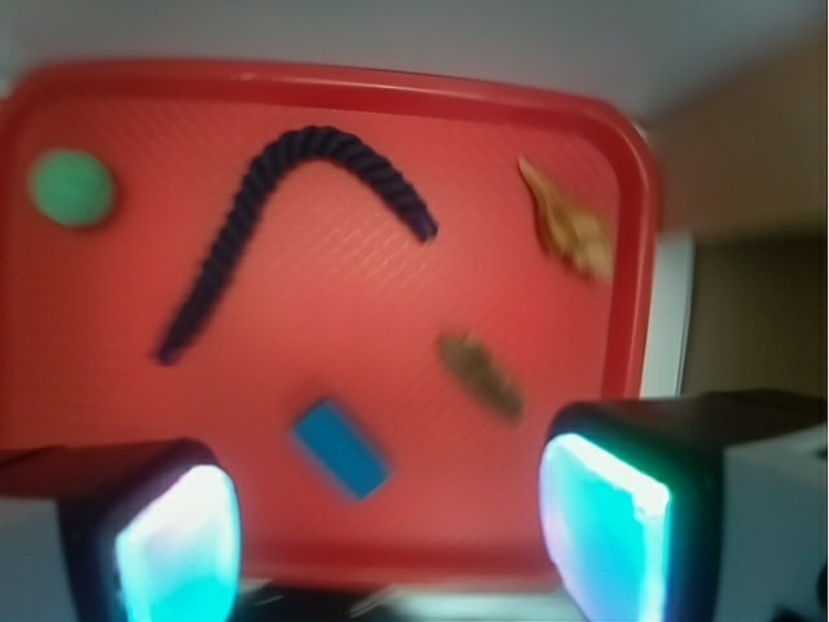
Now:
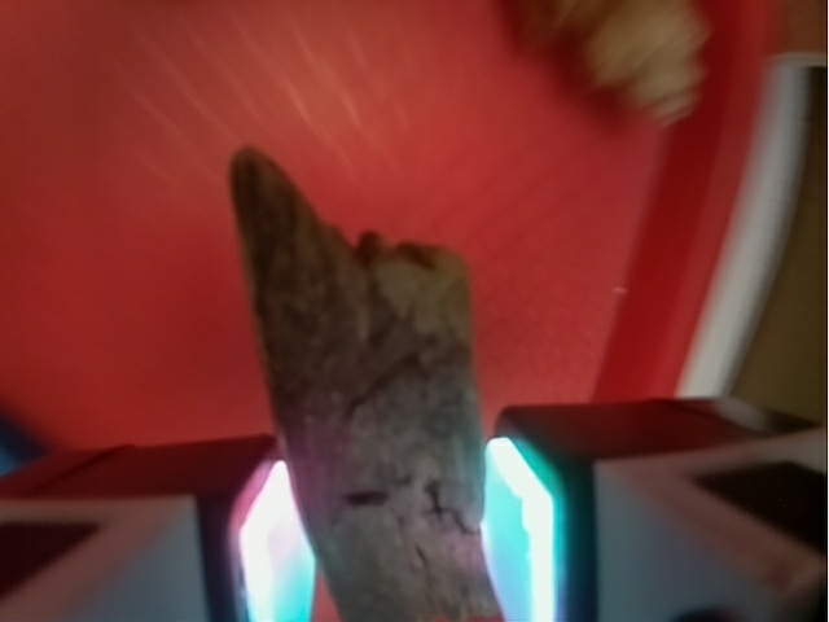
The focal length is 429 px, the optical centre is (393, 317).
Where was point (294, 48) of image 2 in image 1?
[447, 254]
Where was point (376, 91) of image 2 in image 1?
[476, 265]
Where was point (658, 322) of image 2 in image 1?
[613, 343]
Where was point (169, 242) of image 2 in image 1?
[402, 327]
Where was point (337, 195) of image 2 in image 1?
[464, 303]
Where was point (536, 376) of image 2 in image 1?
[560, 376]
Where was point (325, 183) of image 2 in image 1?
[459, 299]
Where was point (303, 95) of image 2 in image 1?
[450, 269]
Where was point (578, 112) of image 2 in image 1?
[555, 260]
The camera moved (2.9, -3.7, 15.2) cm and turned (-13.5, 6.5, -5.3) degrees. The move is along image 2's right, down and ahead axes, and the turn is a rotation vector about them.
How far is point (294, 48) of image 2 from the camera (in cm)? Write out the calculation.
In image 1: (447, 254)
Lens distortion: too large to triangulate
Depth ~ 8.4 cm
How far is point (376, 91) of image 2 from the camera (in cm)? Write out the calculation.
In image 1: (476, 265)
Lens distortion: small
Corrected for the turn = (476, 265) rotated by (13.5, -6.5, 5.3) degrees = (439, 165)
Disparity in y = 165 - 91 = 74 px
Pixels from centre = 165 - 317 = -152 px
Depth = (focal length * move down - pixels from centre * move ahead) / disparity = (429 * (-3.7) - (-152) * 15.2) / 74 = (-1587.3 - (-2310.4)) / 74 = 723.1 / 74 = 9.8 cm
